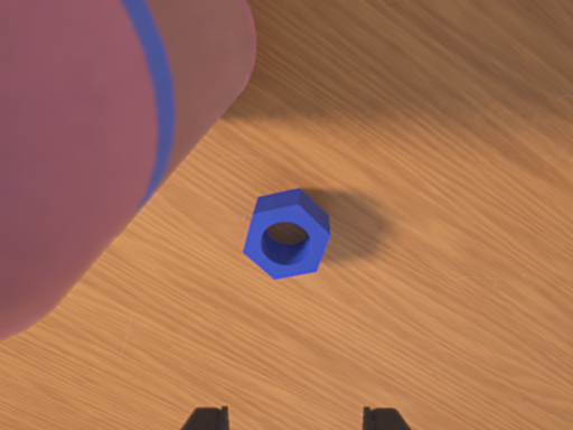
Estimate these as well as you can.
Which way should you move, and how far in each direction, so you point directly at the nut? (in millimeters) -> 3 left / 6 up
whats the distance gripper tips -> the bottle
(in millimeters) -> 88
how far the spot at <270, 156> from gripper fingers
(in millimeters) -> 101
